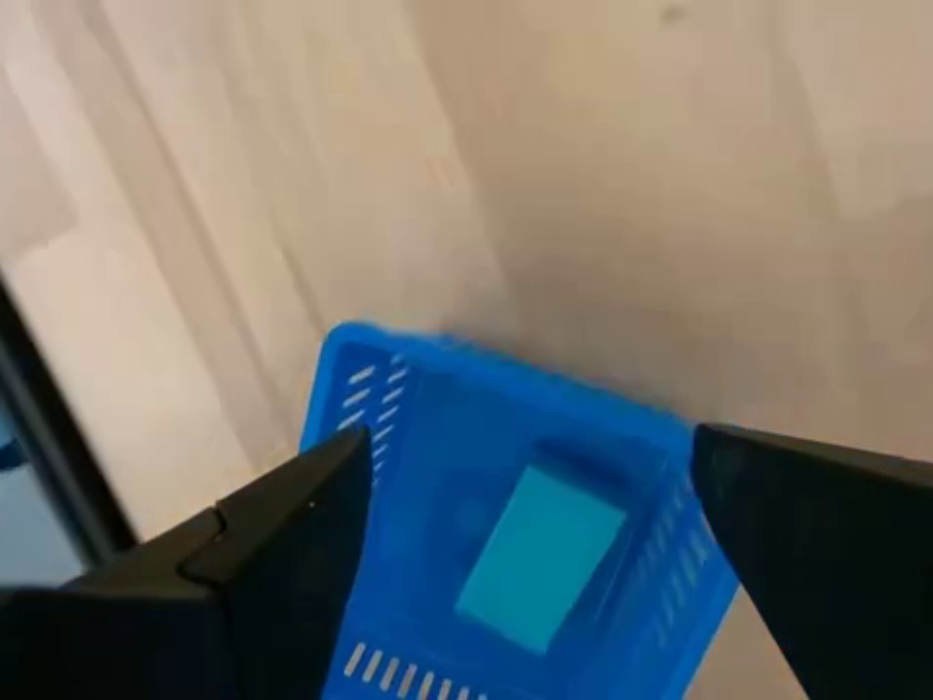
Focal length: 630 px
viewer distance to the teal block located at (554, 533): 8 in
